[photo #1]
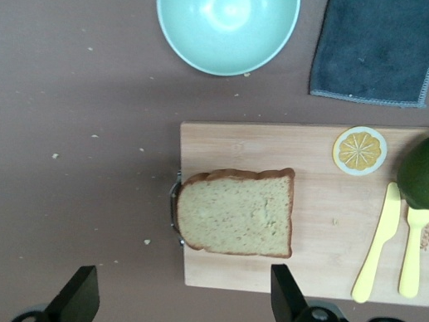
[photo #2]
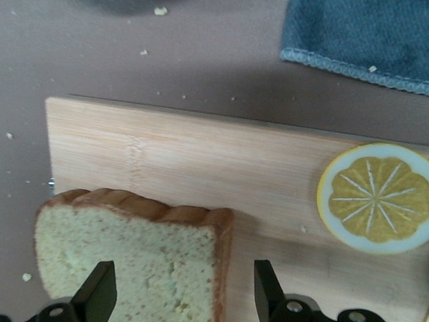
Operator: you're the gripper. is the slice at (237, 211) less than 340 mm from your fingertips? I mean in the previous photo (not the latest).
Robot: Yes.
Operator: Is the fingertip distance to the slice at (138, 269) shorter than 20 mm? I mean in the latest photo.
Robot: No.
